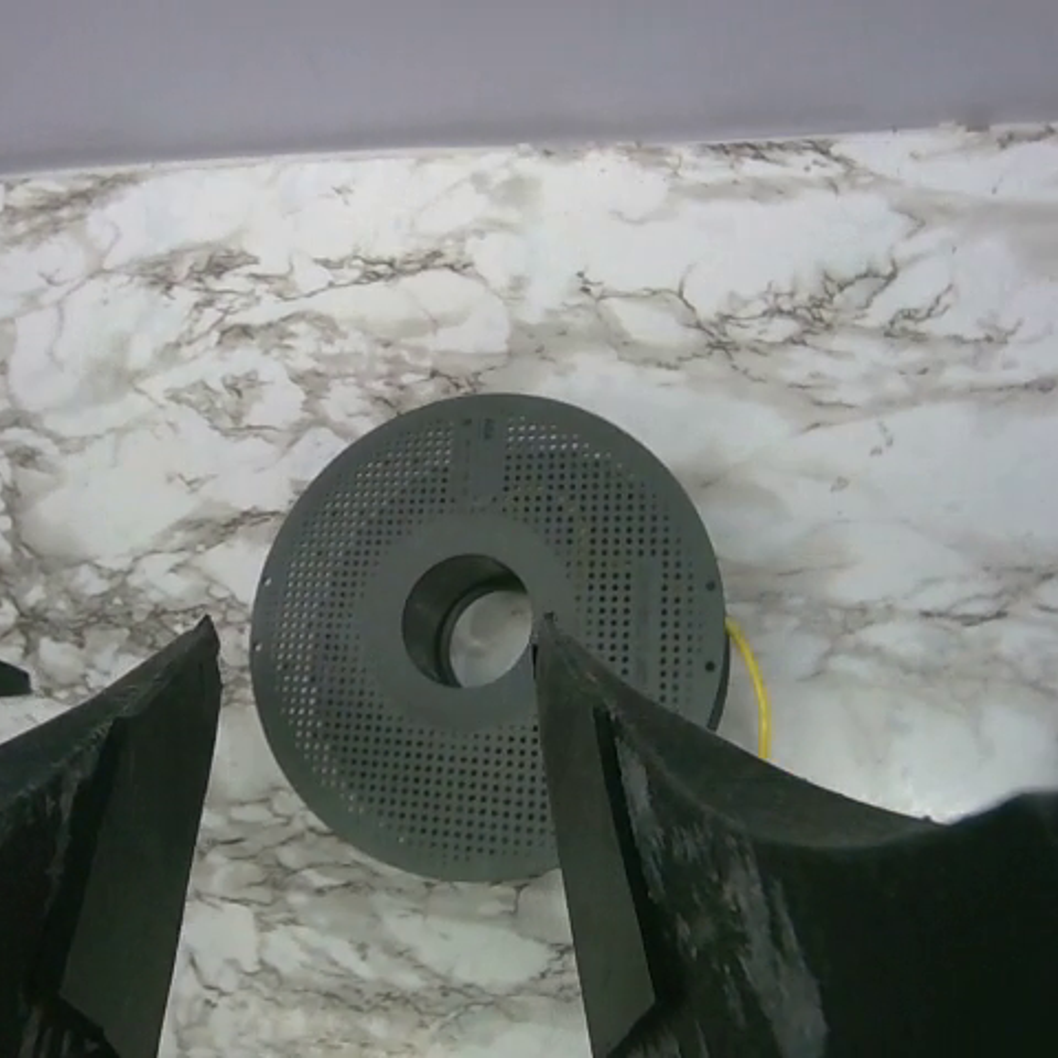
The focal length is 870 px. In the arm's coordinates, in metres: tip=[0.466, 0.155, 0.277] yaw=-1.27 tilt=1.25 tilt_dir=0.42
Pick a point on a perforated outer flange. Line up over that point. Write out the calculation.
Perforated outer flange: at (466, 490)
Where the gripper would land: (608, 772)
Offset right in the image ~ -0.039 m
Offset up in the image ~ 0.113 m
Image right, in the arm's axes = (cos(yaw), sin(yaw)) = (cos(-1.27), sin(-1.27)) = (0.296, -0.955)
Image up, in the arm's axes = (-sin(yaw), cos(yaw)) = (0.955, 0.296)
Move = offset right * image right + offset up * image up = -0.039 * (0.296, -0.955) + 0.113 * (0.955, 0.296) = (0.096, 0.071) m
New position = tip + move = (0.466, 0.155) + (0.096, 0.071) = (0.562, 0.226) m
Distance to move = sqrt(0.096**2 + 0.071**2) = 0.119 m
Already lined up (within 0.02 m)? 0.119 >= 0.02, so no
